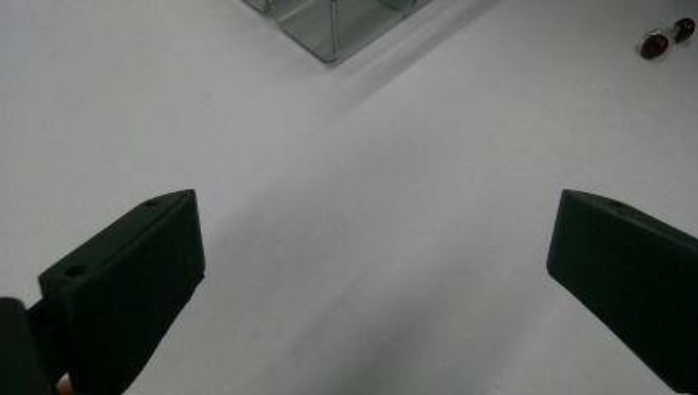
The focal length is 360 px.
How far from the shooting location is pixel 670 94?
0.18 m

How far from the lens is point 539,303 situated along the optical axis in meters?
0.14

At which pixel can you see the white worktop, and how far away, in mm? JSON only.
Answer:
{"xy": [346, 165], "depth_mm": 171}

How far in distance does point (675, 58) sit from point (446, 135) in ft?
0.46

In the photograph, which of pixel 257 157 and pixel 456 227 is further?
pixel 257 157

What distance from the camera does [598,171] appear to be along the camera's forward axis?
0.16 metres

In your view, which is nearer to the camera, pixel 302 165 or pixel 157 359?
pixel 157 359

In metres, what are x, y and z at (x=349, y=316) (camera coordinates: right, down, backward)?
(0.000, 0.046, -0.139)

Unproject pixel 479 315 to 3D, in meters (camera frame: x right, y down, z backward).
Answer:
(0.050, 0.045, -0.138)

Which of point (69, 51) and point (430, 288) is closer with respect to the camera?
point (430, 288)

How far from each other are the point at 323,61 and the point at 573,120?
135 millimetres

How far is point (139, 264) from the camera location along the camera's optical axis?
0.07m

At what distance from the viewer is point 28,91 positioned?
199 mm

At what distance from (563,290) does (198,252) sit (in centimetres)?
13.5

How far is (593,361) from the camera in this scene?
129 mm

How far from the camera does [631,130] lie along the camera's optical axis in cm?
17.4

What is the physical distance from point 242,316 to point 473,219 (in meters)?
0.10

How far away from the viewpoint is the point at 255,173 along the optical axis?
17.0 cm
